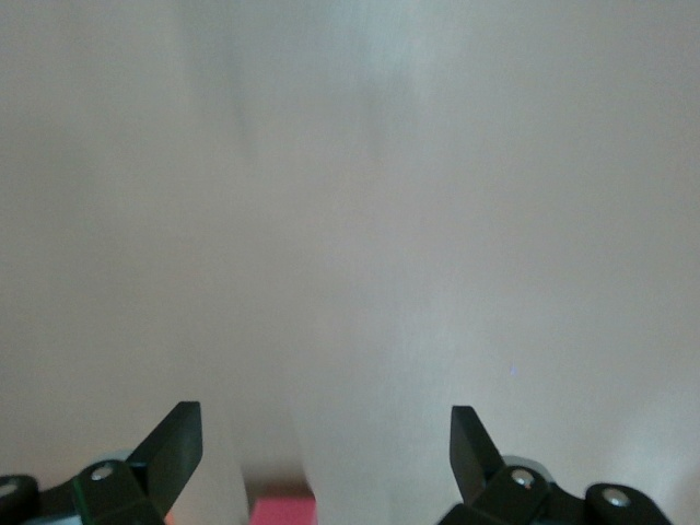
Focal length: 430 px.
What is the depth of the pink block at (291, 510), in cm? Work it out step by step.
Physical size ≈ 6.0 cm
Endpoints: (254, 510), (315, 510)
Size in pixels = 315 - 254 = 61 px
Depth = focal length × physical size / size in pixels = 430 × 6.0 / 61 = 42.3 cm
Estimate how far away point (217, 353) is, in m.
0.39
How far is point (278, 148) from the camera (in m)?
0.34
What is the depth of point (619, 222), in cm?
34.6
